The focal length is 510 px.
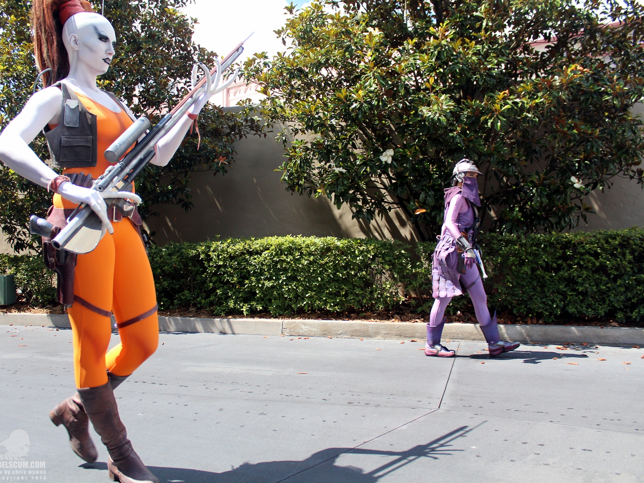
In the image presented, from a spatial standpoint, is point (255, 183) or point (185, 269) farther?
point (255, 183)

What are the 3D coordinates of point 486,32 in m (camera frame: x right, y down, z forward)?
(2.09, -2.66, 6.48)

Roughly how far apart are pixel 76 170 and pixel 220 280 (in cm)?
493

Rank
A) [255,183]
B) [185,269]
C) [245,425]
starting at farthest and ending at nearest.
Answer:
1. [255,183]
2. [185,269]
3. [245,425]

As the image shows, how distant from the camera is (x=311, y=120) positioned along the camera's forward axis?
661 centimetres

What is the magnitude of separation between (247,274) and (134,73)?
3.59 metres

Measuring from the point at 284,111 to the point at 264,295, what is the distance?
2563 millimetres

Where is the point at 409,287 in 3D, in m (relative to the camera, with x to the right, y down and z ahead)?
(1.14, 0.60, 6.65)

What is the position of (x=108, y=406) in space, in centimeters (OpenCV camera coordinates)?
(-96, 74, 231)

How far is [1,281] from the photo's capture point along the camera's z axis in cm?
835

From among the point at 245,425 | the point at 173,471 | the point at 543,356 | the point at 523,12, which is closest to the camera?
the point at 173,471

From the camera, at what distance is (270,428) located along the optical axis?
3.22 meters

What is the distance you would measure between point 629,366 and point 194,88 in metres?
4.56

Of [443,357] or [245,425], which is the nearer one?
[245,425]

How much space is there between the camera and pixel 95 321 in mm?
2316

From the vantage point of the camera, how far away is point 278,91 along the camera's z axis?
7.72 meters

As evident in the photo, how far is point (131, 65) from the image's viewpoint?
7.66 m

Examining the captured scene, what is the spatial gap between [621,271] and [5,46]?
29.2ft

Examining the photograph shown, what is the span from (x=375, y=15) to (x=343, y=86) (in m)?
1.13

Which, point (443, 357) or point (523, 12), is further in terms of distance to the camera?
point (523, 12)

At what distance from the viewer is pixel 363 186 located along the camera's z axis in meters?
7.16

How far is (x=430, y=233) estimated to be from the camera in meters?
7.60

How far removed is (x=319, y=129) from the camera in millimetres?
6610
